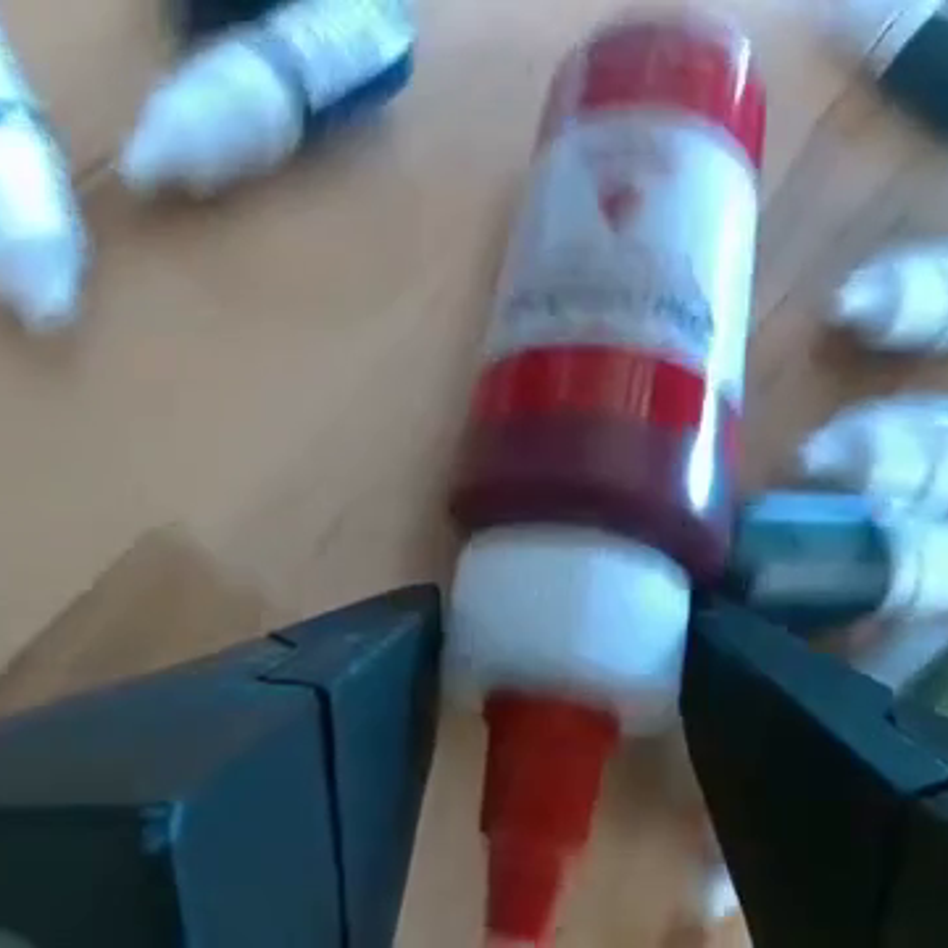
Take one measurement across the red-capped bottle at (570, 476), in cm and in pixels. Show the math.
Physical span ≈ 3.1 cm
Endpoints: (462, 468), (732, 489)
Apparent span = √((732 − 462)² + (489 − 468)²) = 271 px
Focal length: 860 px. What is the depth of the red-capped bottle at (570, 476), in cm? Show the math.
Distance = focal length × physical span / apparent span = 860 × 3.1 / 271 = 9.8 cm
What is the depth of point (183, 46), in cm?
13.4
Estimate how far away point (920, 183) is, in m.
0.178
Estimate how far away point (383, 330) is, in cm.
13.1
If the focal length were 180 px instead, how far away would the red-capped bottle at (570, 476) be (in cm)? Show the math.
Distance = focal length × physical span / apparent span = 180 × 3.1 / 271 = 2.1 cm
